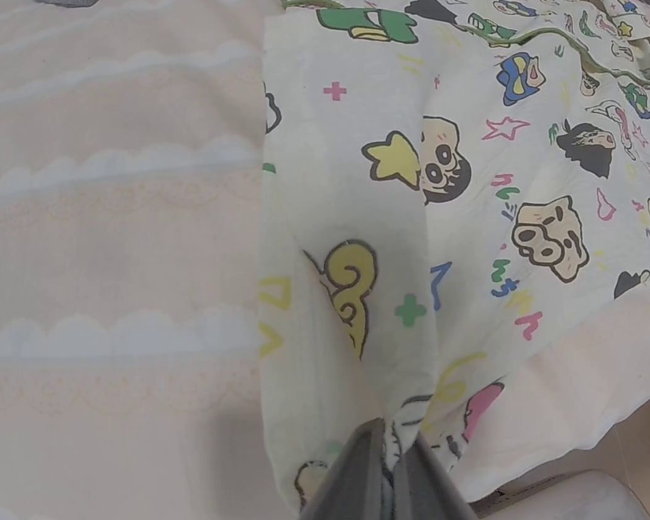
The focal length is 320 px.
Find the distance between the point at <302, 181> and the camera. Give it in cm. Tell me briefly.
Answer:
Measured from the camera, the point at <302, 181> is 10.7 cm away.
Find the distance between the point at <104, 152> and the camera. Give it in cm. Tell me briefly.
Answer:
Measured from the camera, the point at <104, 152> is 13.7 cm away.
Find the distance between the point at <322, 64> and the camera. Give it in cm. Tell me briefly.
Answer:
Measured from the camera, the point at <322, 64> is 11.3 cm away.
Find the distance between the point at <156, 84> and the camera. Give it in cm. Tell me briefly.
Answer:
Measured from the camera, the point at <156, 84> is 15.5 cm away.
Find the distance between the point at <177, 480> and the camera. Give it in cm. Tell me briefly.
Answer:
Measured from the camera, the point at <177, 480> is 9.3 cm away.
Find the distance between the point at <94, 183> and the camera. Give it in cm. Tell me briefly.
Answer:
Measured from the camera, the point at <94, 183> is 13.1 cm away.
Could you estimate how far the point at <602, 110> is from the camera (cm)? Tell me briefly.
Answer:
Along the camera's viewing axis, the point at <602, 110> is 17.6 cm out.
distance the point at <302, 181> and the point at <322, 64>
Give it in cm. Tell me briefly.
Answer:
The Euclidean distance from the point at <302, 181> to the point at <322, 64> measures 4.9 cm.
